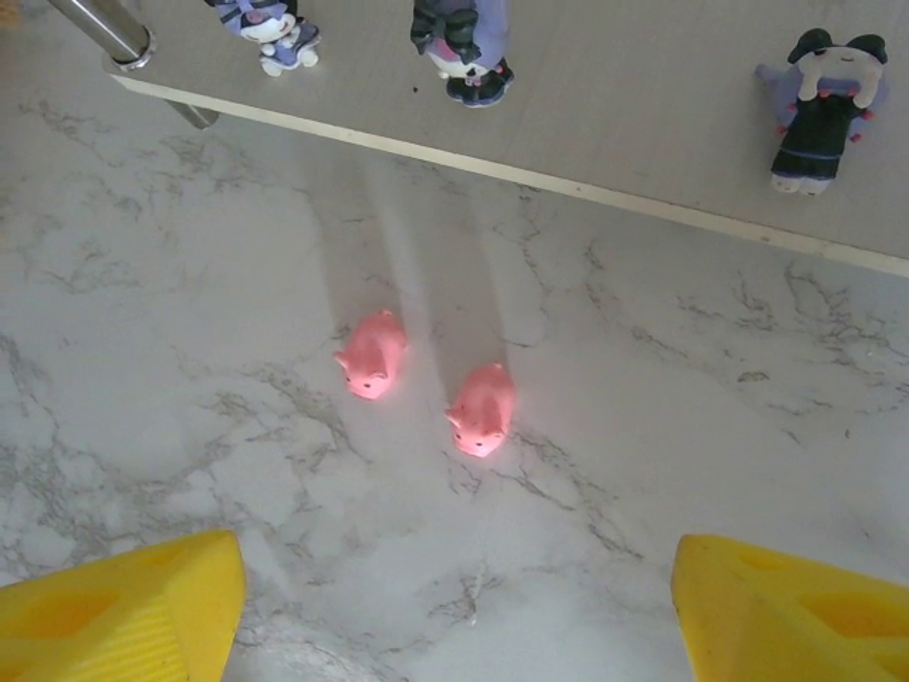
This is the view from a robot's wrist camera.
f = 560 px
Prompt: In pixel coordinates with the origin at the top-left and y increasing downward, which has the smaller y value: the pink pig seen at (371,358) or the dark plastic figurine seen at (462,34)?
Response: the dark plastic figurine

Prompt: If the gripper sweeps from the far right of the camera view to the far left, does it pass the pink pig after or before passing its current position?
Response: after

Prompt: Trimming the image upward from its lower edge, which of the pink pig or the dark plastic figurine is the first to be trimmed off?
Response: the pink pig

